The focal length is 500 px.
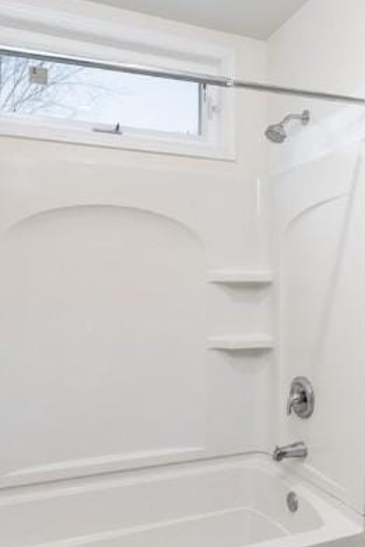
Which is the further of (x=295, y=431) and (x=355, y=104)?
(x=295, y=431)

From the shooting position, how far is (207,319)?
2.38 meters

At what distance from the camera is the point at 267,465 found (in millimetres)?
2316

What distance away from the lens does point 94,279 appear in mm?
2242

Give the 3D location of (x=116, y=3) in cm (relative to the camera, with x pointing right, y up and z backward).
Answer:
(-27, 116, -226)

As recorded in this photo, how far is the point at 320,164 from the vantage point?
2.02 meters

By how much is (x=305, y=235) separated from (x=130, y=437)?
3.87 feet

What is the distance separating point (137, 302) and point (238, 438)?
32.0 inches

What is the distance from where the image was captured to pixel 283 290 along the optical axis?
92.3 inches

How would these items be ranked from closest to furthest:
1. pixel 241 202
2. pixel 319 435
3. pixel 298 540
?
1. pixel 298 540
2. pixel 319 435
3. pixel 241 202

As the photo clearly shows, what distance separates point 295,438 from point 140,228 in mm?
1168

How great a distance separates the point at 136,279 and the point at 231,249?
1.55 ft

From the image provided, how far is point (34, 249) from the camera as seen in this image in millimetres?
2172

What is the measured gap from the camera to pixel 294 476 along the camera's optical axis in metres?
2.13

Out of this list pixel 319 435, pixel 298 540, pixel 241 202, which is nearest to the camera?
pixel 298 540

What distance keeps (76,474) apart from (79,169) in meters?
1.27

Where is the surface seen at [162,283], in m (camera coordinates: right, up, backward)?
(-0.08, -0.05, -2.32)

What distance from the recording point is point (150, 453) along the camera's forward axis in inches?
89.8

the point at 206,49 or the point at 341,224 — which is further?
the point at 206,49

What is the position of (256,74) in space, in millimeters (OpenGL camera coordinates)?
(378, 986, -2516)

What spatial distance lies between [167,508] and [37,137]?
1676 mm

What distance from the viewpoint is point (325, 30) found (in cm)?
201

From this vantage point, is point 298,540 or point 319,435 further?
point 319,435
